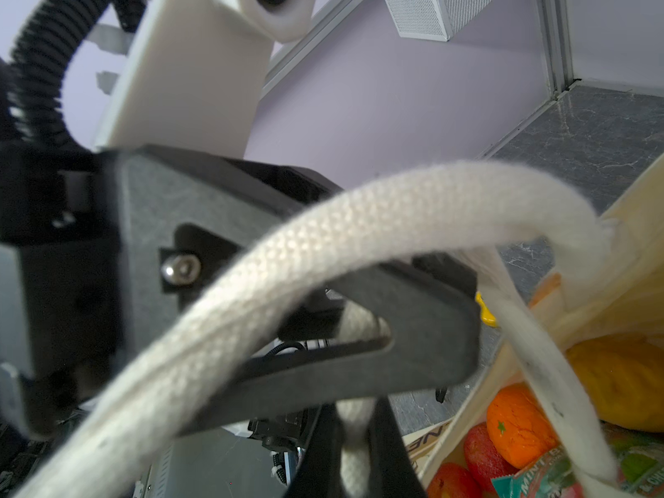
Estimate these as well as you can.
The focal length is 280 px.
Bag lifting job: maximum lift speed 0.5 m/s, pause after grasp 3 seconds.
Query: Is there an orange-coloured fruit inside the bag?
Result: Yes, there is an orange-coloured fruit in the bag.
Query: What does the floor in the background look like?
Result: Dark grey with lighter marks
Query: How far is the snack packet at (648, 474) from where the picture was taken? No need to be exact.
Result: 0.17 metres
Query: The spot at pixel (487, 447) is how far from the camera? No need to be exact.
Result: 0.29 metres
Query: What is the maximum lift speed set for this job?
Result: 0.5 m/s
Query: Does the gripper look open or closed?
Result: I can't tell for sure, because the white rope covers part of the gripper and its fingertips aren't clearly visible.
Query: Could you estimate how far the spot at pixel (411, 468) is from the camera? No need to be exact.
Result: 0.06 metres
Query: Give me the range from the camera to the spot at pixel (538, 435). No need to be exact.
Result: 0.24 metres
